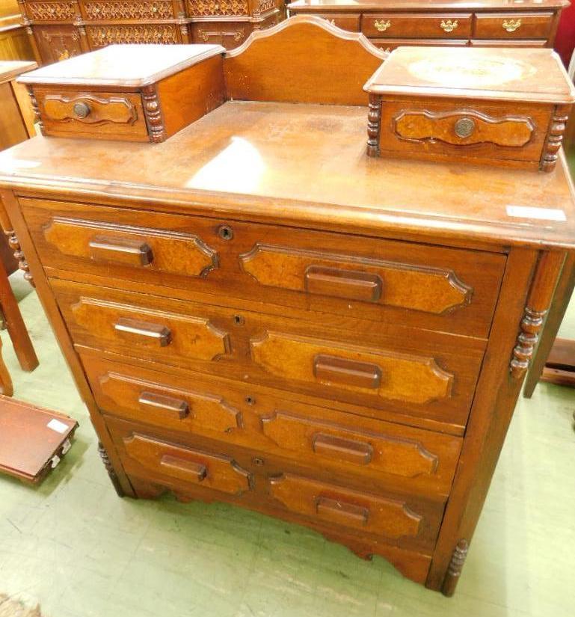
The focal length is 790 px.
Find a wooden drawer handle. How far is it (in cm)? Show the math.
Pixel: (343, 283)
Edge pixels: (305, 277), (380, 289)
Span in pixels = √((380 - 305)² + (289 - 277)²) = 76 px
Actual span ≈ 12.7 cm
Distance = focal length × actual span / span in pixels = 790 × 12.7 / 76 = 132.0 cm
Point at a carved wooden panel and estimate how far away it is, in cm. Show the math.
Pixel: (357, 277)
Edge pixels: (240, 259), (471, 295)
Span in pixels = √((471 - 240)² + (295 - 259)²) = 234 px
Actual span ≈ 38.5 cm
Distance = focal length × actual span / span in pixels = 790 × 38.5 / 234 = 130.0 cm
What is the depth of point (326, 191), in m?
1.29
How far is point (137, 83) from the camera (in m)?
1.44
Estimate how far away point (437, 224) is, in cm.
120.0
